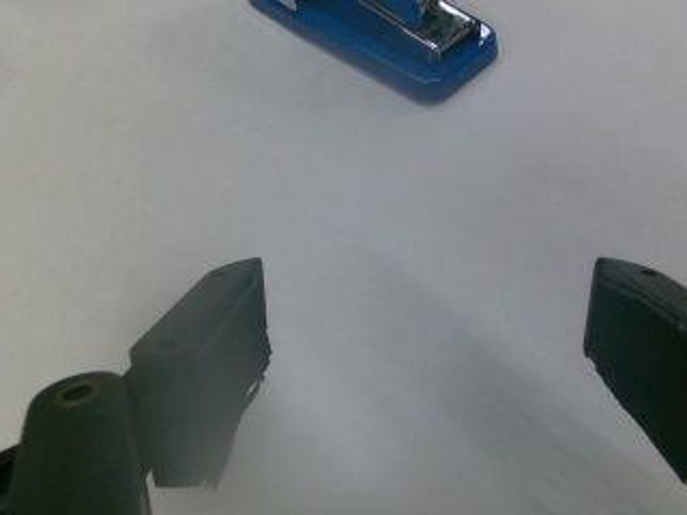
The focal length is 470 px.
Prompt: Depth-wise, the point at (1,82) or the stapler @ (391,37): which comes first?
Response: stapler @ (391,37)

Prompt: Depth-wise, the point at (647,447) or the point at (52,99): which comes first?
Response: point at (647,447)

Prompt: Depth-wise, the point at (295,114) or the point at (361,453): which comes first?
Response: point at (361,453)

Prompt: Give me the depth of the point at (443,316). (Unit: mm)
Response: 152

